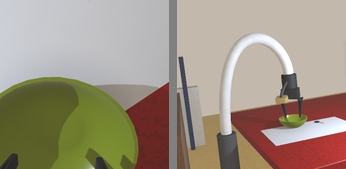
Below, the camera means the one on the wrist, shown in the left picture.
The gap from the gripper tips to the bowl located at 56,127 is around 0.041 metres.
